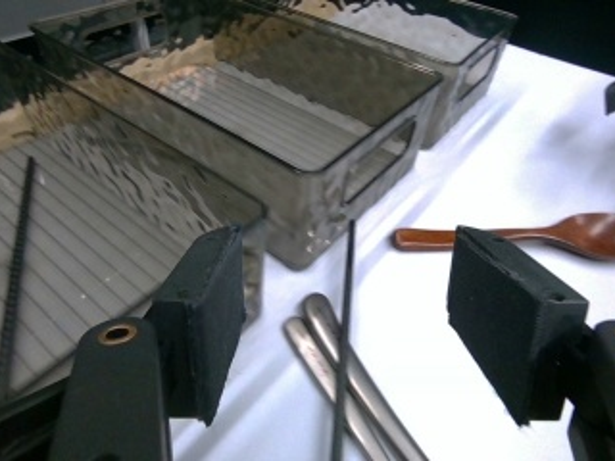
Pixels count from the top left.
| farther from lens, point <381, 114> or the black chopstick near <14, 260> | point <381, 114> |
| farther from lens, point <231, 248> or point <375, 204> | point <375, 204> |
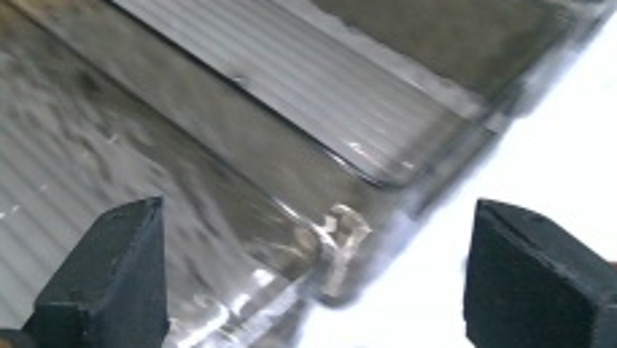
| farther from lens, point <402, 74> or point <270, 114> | point <402, 74> |
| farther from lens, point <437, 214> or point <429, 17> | point <429, 17> |
